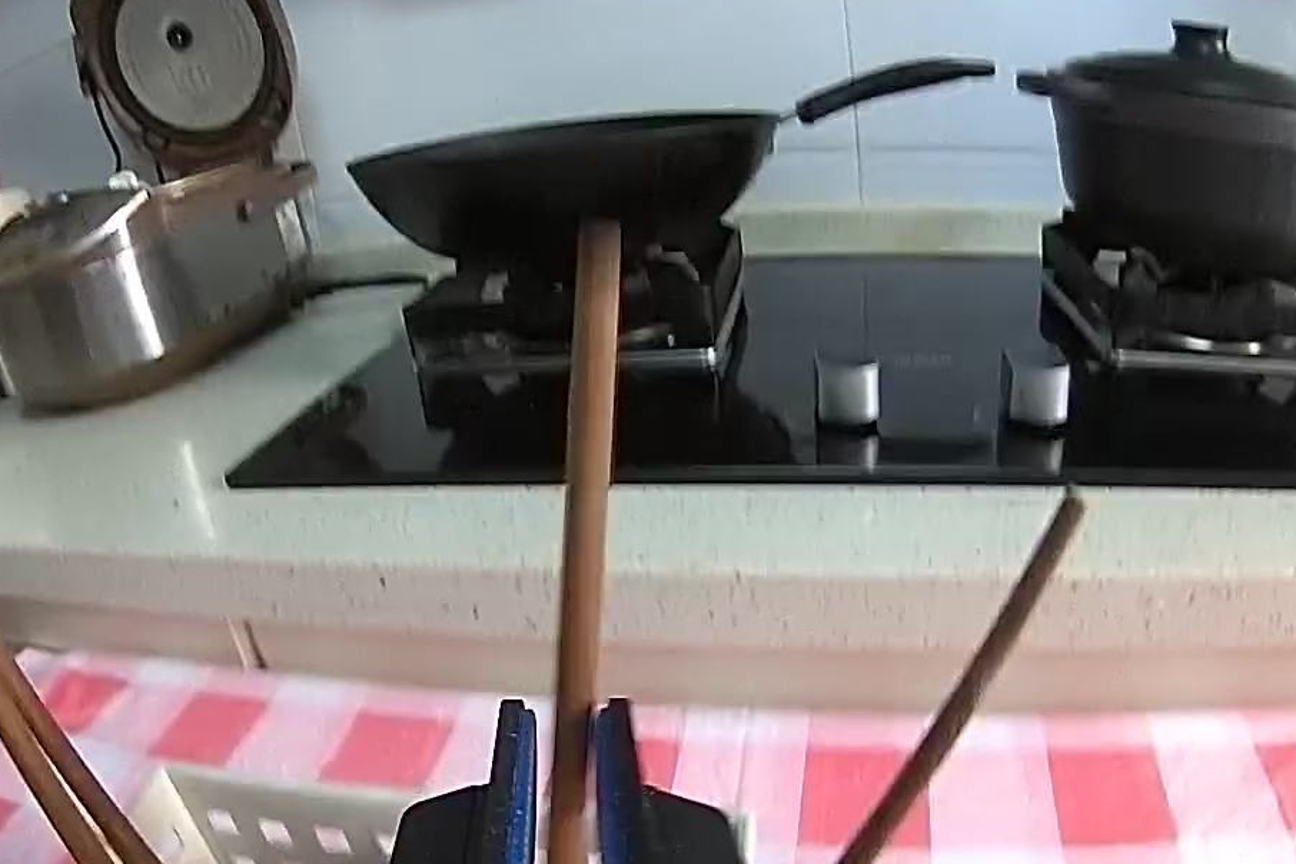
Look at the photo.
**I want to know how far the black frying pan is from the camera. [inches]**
20.3 inches

